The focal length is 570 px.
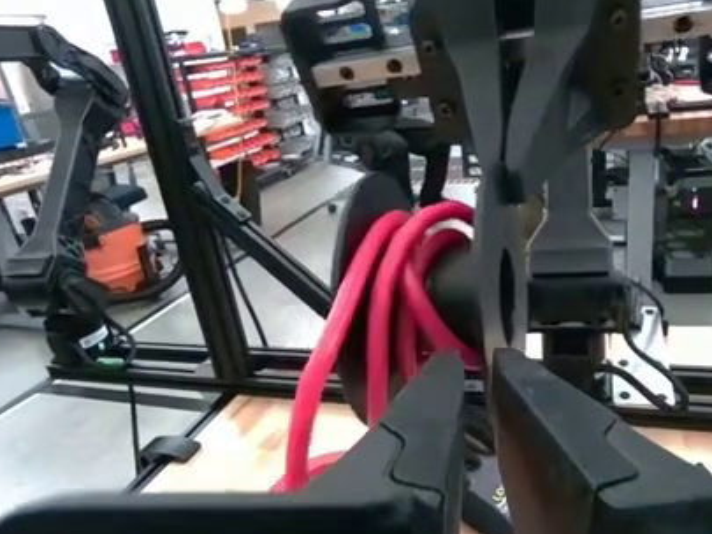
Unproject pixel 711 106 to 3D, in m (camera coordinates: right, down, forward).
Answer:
(1.137, -0.517, 1.707)

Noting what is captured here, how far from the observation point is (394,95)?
0.241 meters

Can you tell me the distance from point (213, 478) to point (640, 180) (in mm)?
1787

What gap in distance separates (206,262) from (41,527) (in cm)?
57.6

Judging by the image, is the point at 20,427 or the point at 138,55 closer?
the point at 138,55

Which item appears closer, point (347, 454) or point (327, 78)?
point (347, 454)

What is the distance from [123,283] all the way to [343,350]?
321.1 cm

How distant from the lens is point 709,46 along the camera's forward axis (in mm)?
189

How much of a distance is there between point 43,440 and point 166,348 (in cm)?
171.8

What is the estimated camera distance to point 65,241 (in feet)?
2.283

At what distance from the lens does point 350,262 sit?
0.133m

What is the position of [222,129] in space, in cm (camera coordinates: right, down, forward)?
(-91.0, -95.5, 409.0)

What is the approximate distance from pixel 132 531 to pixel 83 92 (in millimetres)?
818

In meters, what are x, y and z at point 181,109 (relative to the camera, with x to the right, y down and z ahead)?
(-0.160, -0.147, 0.555)

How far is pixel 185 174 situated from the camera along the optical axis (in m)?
0.564

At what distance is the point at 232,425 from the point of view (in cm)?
59.3

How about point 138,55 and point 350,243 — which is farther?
point 138,55

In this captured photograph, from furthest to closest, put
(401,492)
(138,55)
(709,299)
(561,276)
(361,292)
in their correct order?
(709,299) → (138,55) → (561,276) → (361,292) → (401,492)

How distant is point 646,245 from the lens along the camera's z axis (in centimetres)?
192.8

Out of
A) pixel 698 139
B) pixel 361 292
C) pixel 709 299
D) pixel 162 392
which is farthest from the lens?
pixel 709 299

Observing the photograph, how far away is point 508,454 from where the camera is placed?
9.0 centimetres

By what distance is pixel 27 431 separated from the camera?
7.275 feet
